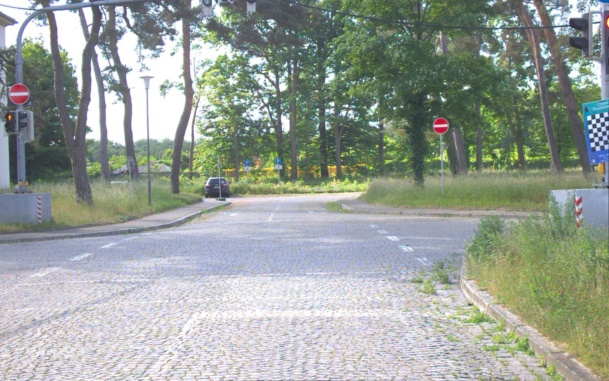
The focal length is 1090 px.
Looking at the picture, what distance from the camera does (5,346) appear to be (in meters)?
10.1

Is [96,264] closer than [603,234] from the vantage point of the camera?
No

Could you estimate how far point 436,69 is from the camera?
42485 millimetres

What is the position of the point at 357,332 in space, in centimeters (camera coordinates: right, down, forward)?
(53, 137, 1033)

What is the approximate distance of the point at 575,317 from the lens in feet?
30.5

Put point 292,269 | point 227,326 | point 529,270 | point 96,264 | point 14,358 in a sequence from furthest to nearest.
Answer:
point 96,264 → point 292,269 → point 529,270 → point 227,326 → point 14,358

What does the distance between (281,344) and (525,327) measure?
2.32 m

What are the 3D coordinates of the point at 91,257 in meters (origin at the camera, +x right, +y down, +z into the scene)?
(-4.00, 1.34, 20.61)

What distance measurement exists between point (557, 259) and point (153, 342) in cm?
419

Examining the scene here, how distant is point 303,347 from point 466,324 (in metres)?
2.39

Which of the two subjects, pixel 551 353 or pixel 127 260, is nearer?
pixel 551 353

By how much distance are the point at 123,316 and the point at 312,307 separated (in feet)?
6.87

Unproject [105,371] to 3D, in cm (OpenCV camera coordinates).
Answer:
(-154, 144, 852)

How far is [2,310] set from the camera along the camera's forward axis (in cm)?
1316

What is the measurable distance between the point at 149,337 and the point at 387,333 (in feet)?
7.41

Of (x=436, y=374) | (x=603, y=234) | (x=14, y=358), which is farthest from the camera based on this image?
(x=603, y=234)

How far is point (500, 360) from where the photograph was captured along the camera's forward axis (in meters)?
9.07

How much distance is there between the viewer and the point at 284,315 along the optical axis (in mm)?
11564

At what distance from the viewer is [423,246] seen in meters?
21.2

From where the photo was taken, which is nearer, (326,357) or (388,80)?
(326,357)

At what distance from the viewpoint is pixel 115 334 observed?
1051cm

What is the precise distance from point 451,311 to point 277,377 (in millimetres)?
4365

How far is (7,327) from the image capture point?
451 inches
